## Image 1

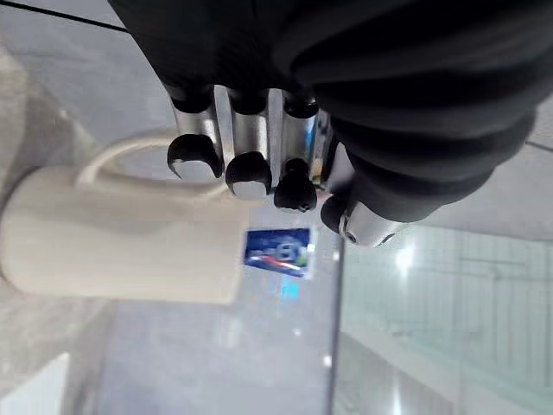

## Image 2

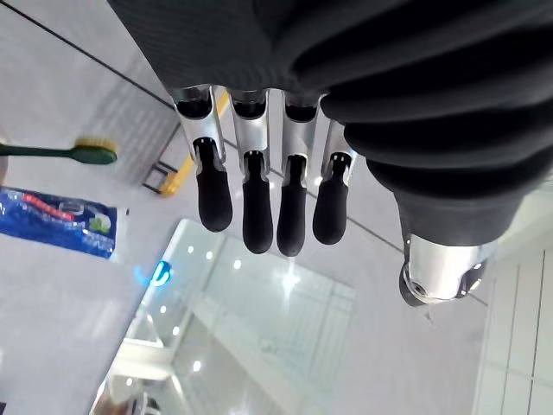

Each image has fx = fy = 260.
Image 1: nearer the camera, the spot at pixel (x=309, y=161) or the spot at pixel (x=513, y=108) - The spot at pixel (x=513, y=108)
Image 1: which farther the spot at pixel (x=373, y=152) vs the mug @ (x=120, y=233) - The mug @ (x=120, y=233)
